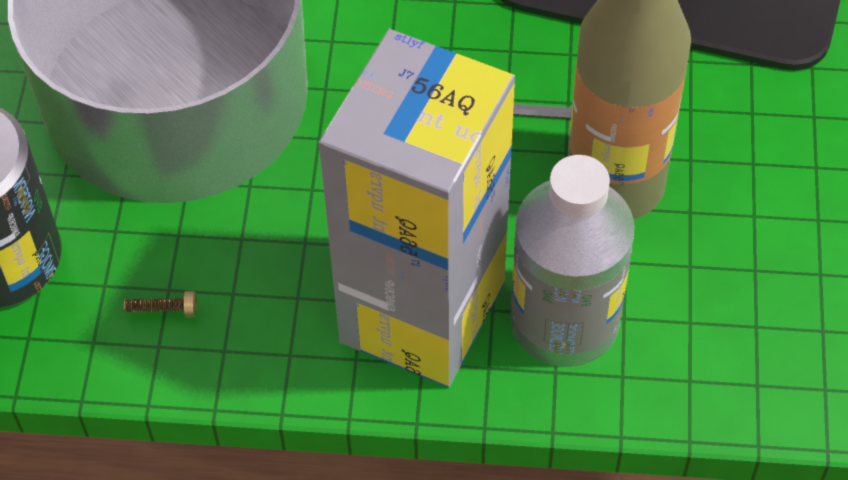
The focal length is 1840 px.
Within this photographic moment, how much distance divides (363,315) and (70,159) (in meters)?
0.22

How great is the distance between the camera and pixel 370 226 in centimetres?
92.3

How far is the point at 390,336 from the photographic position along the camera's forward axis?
1.01 meters

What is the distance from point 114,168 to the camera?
1076mm

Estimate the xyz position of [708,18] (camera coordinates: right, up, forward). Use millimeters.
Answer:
(179, 140, 1158)

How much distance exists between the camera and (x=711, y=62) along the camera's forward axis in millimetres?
1152

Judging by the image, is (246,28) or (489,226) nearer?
(489,226)

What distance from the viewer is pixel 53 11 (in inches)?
44.50

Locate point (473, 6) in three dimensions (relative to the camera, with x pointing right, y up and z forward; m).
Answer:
(0.032, 0.150, 1.178)

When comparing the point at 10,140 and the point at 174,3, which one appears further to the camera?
the point at 174,3

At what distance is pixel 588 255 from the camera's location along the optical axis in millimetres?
950

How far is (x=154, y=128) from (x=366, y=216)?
176 mm

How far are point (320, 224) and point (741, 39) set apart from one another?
0.954 feet

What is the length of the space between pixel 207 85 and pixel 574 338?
0.969ft

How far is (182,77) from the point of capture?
3.759ft

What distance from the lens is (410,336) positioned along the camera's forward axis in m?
1.00

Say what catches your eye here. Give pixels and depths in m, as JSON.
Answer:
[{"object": "box", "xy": [418, 204], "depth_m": 0.884}, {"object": "bolt", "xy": [165, 304], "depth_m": 1.052}]

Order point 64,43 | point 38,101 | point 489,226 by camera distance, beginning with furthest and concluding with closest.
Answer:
point 64,43 > point 38,101 > point 489,226
